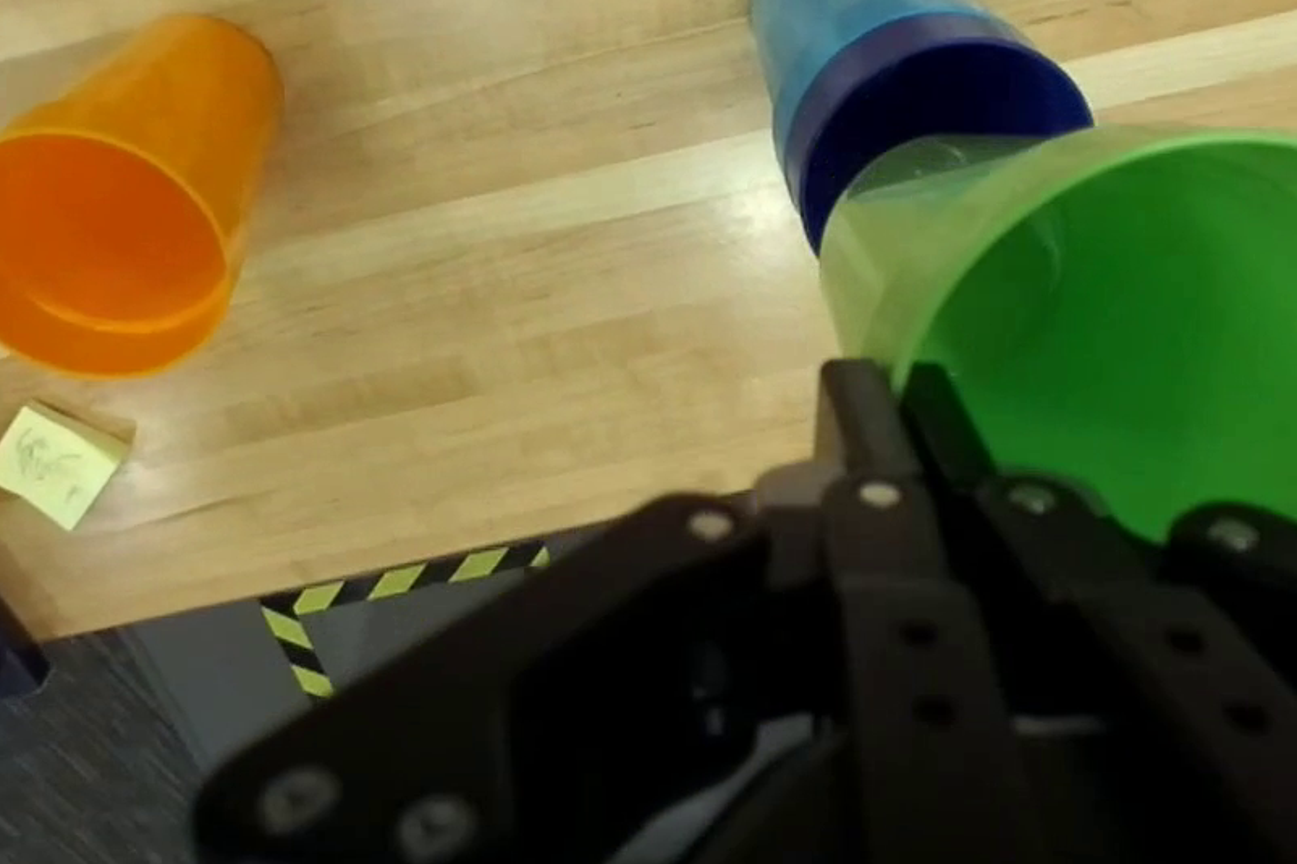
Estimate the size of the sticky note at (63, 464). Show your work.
Actual span ≈ 5.1 cm
Opposite edges: (7, 430), (104, 489)
Span in the image = √((104 - 7)² + (489 - 430)²) = 114 px
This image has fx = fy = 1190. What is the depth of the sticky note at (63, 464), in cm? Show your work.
Distance = focal length · actual span / span in the image = 1190 · 5.1 / 114 = 53.2 cm
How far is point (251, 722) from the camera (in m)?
1.91
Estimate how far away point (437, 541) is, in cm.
63.0
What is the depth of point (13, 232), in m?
0.39
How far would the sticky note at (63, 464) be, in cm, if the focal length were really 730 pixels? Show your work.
Distance = focal length · actual span / span in the image = 730 · 5.1 / 114 = 32.7 cm
